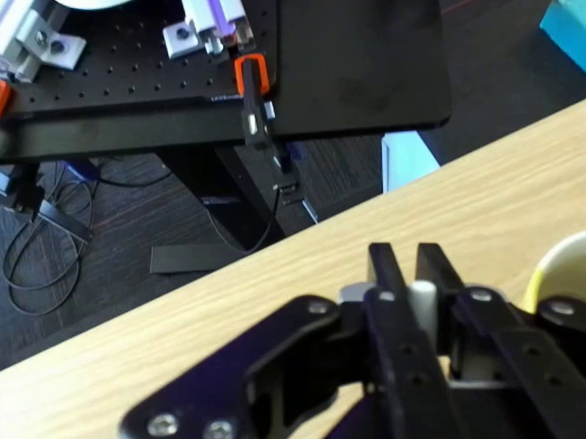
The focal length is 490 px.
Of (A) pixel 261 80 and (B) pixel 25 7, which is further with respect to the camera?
(B) pixel 25 7

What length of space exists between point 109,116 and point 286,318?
424mm

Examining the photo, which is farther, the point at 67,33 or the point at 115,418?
the point at 67,33

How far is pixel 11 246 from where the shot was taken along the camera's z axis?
1.428 metres

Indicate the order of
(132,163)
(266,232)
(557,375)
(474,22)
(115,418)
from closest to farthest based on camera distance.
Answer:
(557,375), (115,418), (474,22), (266,232), (132,163)

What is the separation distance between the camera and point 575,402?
0.259 ft

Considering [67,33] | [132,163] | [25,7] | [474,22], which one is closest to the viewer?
[25,7]

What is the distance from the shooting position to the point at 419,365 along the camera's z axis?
9.1 centimetres

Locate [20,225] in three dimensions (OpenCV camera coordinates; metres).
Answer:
(-0.781, 0.017, 1.446)

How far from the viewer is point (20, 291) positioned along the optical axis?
1.371m

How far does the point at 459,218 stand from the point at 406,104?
11.6 cm

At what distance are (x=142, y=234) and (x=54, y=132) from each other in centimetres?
90.1

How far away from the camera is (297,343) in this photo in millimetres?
107

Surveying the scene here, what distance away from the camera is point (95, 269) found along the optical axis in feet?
4.429

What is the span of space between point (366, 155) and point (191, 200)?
1.635 feet

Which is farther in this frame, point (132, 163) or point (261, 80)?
point (132, 163)

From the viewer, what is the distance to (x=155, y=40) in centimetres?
48.7

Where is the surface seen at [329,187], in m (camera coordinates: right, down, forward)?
(0.100, -0.088, 1.304)

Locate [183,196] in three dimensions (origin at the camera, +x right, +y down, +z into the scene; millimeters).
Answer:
(-304, -63, 1377)

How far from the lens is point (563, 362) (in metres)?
0.091

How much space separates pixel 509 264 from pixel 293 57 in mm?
273

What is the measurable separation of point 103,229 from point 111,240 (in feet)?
0.142

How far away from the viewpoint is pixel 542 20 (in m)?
0.668
